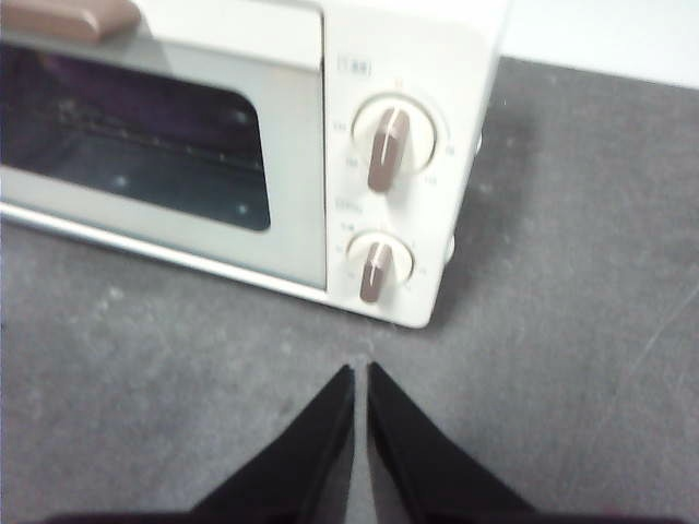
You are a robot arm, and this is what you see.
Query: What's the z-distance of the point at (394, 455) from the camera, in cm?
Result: Roughly 7.8 cm
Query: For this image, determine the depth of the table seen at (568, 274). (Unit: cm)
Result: Roughly 36.9 cm
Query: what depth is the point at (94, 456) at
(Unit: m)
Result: Roughly 0.263 m
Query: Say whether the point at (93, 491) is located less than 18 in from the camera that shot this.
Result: Yes
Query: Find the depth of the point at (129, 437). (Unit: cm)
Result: Roughly 27.1 cm
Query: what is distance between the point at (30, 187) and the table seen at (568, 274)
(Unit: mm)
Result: Roughly 379 mm
